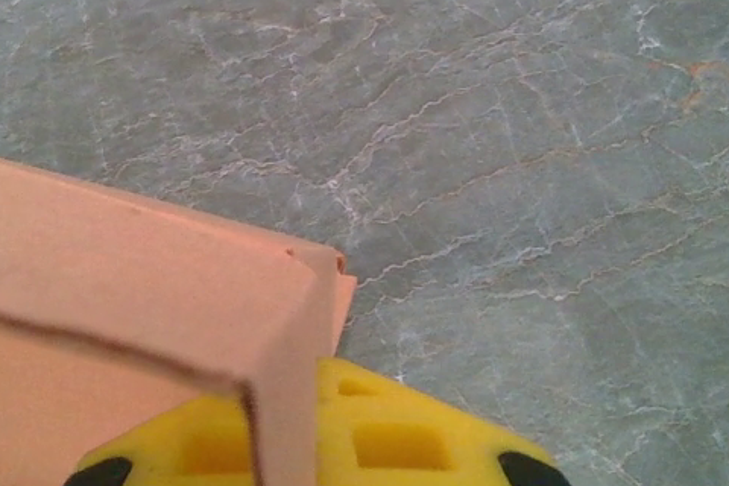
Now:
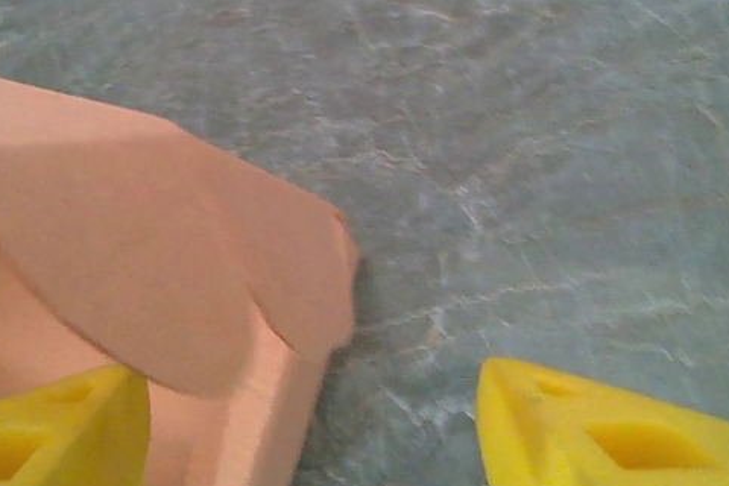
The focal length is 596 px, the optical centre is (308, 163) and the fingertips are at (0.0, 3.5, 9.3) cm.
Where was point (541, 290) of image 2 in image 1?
[422, 261]
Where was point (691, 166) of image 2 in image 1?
[523, 128]
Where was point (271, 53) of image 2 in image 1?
[120, 82]
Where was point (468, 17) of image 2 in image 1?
[310, 26]
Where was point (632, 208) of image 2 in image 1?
[485, 173]
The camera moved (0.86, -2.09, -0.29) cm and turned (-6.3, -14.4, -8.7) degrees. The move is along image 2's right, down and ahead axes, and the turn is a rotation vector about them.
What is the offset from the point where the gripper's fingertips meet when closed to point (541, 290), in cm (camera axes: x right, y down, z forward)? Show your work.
Match in image 1: (422, 261)
Lens distortion: small
Without the rotation = (422, 261) rotated by (6.3, 14.4, 8.7) degrees = (573, 229)
Shift in y = 229 - 290 = -61 px
Pixels from centre = 229 - 163 = 66 px
Depth = (focal length * move down - pixels from centre * move ahead) / shift = (596 * (-2.09) - 66 * (-0.29)) / (-61) = (-1245.64 - (-19.14)) / (-61) = -1226.5 / (-61) = 20.1 cm
Right of the camera = (x - centre x) * depth / focal length = (541 - 308) * 20.1 / 596 = 7.9 cm
Down from the camera = (y - centre y) * depth / focal length = (290 - 163) * 20.1 / 596 = 4.3 cm
From the fingertips = (right, down, depth) - fingertips = (7.9, 4.3, 20.1) - (0.0, 3.5, 9.3) = (7.9, 0.8, 10.8) cm
Would closing now pinch that exact spot? no
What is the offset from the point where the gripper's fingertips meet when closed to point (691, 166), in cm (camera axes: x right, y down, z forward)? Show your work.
Match in image 1: (523, 128)
Lens distortion: small
Without the rotation = (523, 128) rotated by (6.3, 14.4, 8.7) degrees = (726, 103)
Shift in y = 103 - 166 = -63 px
Pixels from centre = 103 - 163 = -60 px
Depth = (focal length * move down - pixels from centre * move ahead) / shift = (596 * (-2.09) - (-60) * (-0.29)) / (-63) = (-1245.64 - 17.4) / (-63) = -1263.04 / (-63) = 20.0 cm
Right of the camera: about 13.1 cm
Down from the camera: about 0.1 cm
From the fingertips = (right, down, depth) - fingertips = (13.1, 0.1, 20.0) - (0.0, 3.5, 9.3) = (13.1, -3.4, 10.7) cm
Would closing now pinch that exact spot? no
